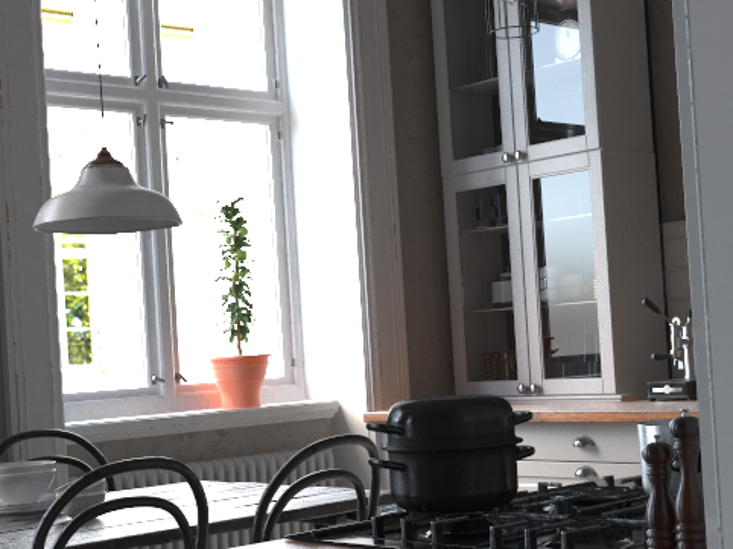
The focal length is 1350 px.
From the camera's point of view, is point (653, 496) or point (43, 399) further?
point (43, 399)

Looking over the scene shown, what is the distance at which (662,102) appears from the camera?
527 cm

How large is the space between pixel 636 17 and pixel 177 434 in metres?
2.34

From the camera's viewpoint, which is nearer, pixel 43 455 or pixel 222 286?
pixel 43 455

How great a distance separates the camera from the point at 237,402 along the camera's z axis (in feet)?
16.8

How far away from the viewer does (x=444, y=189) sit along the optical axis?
18.2 feet

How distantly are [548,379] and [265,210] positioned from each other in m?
5.22

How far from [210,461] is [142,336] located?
551mm

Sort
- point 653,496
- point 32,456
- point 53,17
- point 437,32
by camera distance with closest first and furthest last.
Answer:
point 653,496
point 32,456
point 437,32
point 53,17

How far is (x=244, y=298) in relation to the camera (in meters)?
5.25

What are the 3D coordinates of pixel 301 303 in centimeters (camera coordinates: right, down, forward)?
(-27, 12, 554)

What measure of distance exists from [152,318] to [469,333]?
1289 mm

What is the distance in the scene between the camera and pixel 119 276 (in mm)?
9181

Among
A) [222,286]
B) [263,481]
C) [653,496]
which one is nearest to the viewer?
[653,496]

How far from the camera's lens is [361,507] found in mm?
3150

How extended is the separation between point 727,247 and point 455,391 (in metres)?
4.39

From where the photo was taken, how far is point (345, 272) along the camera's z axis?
5339mm

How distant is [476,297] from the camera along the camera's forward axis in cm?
544

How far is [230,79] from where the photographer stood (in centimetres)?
999

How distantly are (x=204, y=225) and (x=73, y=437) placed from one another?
5665 millimetres

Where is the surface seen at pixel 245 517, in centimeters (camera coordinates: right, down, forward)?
(-28, 57, 314)

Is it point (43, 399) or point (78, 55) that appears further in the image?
point (78, 55)

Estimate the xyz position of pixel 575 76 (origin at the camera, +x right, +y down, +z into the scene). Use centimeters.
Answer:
(78, -73, 508)
